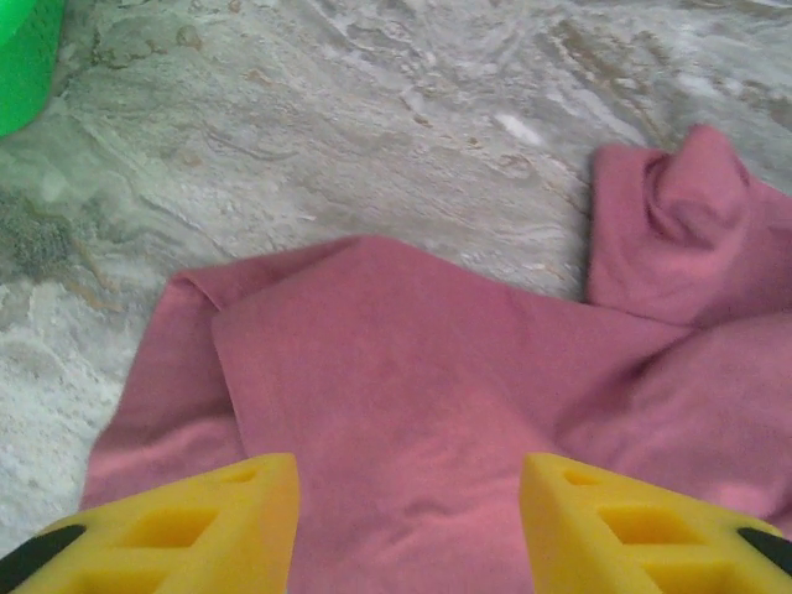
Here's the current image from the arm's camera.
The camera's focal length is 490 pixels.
(1) up or down in the image to move the gripper toward the green basket @ (31, 62)?
(A) up
(B) down
Solution: A
(2) Is the green basket @ (31, 62) down or up from the maroon cloth @ (408, 374), going by the image?
(A) down
(B) up
Solution: B
(3) Determine whether the green basket @ (31, 62) lies to the left or right of the gripper fingers in image coordinates.
(A) right
(B) left
Solution: B
(4) is the maroon cloth @ (408, 374) left or right of the green basket @ (31, 62) in this picture?
(A) right
(B) left
Solution: A
(5) Does the gripper overshoot the green basket @ (31, 62) with its fingertips when it advances 9 cm in its pointing direction?
(A) Yes
(B) No
Solution: B
